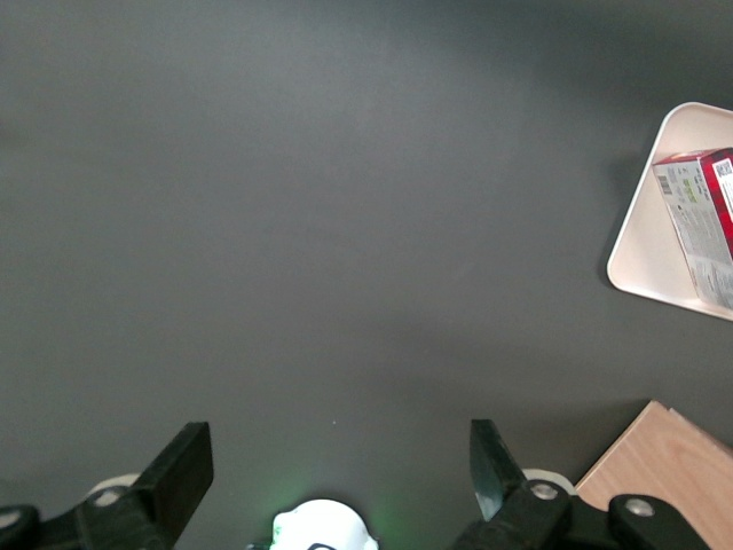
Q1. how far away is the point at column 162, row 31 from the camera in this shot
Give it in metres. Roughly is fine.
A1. 0.63 m.

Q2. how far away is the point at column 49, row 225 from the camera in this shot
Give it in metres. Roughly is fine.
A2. 0.71 m.

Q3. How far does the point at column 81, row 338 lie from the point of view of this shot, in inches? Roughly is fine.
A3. 30 in.

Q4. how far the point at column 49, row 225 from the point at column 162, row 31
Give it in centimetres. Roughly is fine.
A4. 36 cm.

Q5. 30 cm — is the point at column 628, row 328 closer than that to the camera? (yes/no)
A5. No.

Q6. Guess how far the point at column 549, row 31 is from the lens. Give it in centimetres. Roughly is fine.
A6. 59 cm.

